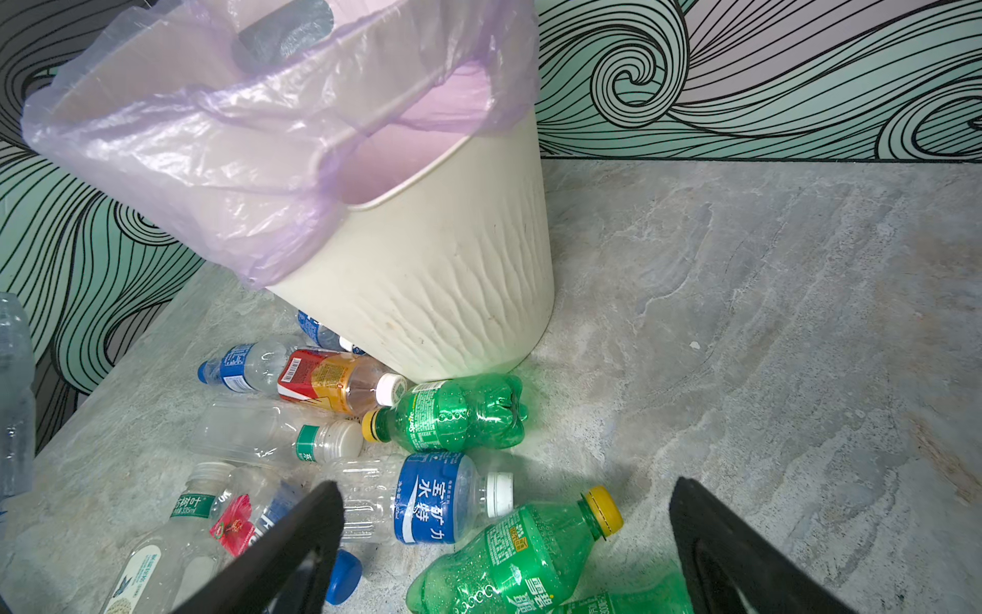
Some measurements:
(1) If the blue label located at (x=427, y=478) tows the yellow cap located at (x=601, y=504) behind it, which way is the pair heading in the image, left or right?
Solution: Left.
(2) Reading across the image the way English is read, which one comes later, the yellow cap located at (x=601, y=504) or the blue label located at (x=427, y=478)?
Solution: The yellow cap.
